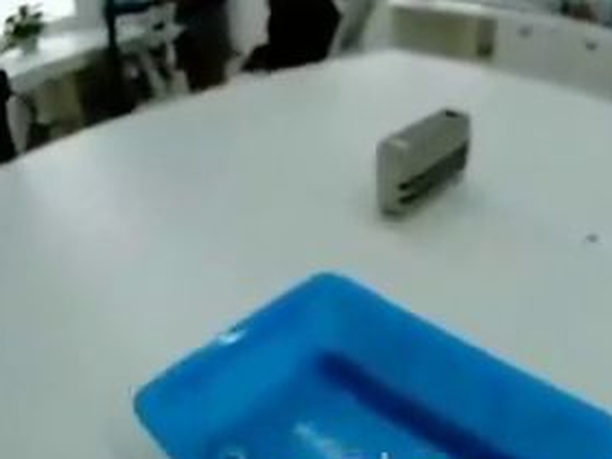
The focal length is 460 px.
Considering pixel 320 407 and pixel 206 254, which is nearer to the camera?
pixel 320 407

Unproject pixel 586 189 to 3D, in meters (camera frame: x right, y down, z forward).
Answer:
(0.293, -0.044, 0.420)

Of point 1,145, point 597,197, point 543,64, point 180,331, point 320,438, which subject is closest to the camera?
point 320,438

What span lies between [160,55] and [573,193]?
206.7cm

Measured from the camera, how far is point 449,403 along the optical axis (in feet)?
0.663

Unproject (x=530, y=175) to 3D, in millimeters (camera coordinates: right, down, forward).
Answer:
(237, -59, 448)

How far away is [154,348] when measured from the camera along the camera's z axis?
0.276m

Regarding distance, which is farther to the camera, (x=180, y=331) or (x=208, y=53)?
(x=208, y=53)

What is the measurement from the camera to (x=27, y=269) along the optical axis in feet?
1.176

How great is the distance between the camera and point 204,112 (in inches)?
26.75

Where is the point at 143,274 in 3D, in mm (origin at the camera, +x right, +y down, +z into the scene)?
(-128, 34, 345)

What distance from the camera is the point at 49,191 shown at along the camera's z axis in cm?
49.2

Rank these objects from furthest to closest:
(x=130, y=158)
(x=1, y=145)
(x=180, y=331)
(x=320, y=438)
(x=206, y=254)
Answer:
1. (x=1, y=145)
2. (x=130, y=158)
3. (x=206, y=254)
4. (x=180, y=331)
5. (x=320, y=438)

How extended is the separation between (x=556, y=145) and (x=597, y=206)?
0.162 m

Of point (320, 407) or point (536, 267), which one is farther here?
point (536, 267)

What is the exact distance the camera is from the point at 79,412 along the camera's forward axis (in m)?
0.232

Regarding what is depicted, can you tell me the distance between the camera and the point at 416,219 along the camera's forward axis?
38.7 centimetres

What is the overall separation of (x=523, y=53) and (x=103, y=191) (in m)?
2.438

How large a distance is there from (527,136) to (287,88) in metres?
0.407

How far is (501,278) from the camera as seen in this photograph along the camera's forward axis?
31.0cm

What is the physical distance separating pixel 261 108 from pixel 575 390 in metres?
0.582

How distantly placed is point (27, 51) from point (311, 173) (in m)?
2.682

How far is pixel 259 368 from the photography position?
0.223m
